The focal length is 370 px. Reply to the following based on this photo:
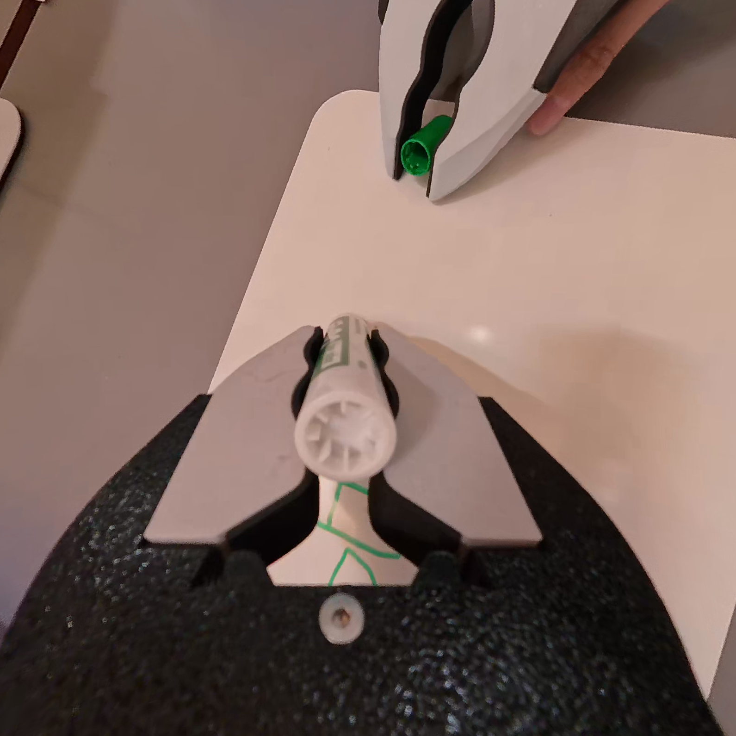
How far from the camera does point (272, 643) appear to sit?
0.046 m

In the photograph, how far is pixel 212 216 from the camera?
206 mm

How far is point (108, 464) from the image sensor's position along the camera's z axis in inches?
7.76

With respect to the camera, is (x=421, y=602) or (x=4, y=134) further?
(x=4, y=134)

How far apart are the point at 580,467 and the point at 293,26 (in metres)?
0.277

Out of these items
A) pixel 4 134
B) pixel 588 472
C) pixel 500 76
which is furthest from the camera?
pixel 4 134

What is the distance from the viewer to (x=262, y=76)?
21.1 centimetres

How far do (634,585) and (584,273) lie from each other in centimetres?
14.0

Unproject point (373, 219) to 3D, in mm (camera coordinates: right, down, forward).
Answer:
(1, -75, 187)

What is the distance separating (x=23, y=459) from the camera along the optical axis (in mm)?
208

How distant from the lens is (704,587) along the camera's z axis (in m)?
0.146

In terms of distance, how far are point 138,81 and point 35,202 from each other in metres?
0.104

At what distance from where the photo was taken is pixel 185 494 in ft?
0.221

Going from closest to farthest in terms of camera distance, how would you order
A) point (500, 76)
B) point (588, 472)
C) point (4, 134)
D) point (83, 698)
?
1. point (83, 698)
2. point (500, 76)
3. point (588, 472)
4. point (4, 134)

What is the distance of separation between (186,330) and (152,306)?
1.11 inches

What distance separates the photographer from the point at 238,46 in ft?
0.712

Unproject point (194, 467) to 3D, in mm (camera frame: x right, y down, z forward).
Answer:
(-35, 20, 72)

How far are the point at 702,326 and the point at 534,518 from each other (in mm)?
142

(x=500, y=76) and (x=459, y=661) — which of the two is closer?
(x=459, y=661)

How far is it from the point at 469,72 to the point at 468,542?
8.62 inches

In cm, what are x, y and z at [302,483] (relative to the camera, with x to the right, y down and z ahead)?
(-1.3, 2.2, 7.1)

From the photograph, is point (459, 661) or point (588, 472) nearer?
point (459, 661)

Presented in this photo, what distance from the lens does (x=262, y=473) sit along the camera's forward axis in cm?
7.2
